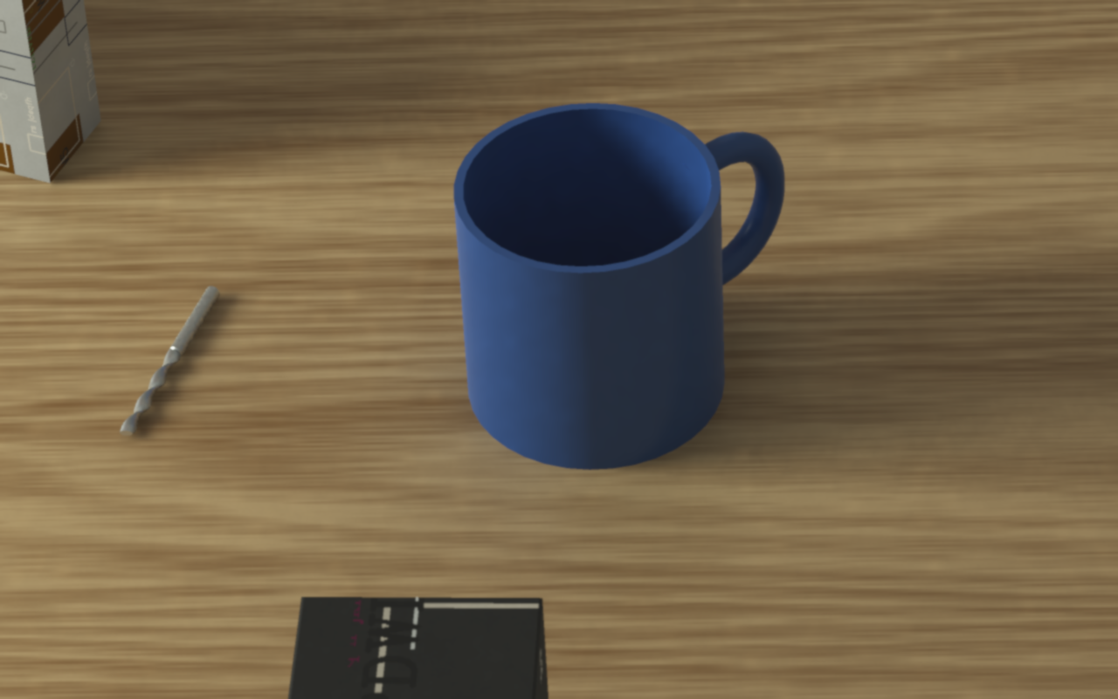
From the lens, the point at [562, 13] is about 1.52 m away.
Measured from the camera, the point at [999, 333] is 1.38 m away.
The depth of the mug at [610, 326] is 1.30 m.
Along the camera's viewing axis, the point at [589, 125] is 1.35 m out.
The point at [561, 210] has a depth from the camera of 1.37 m.
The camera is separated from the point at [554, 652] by 1.28 m.
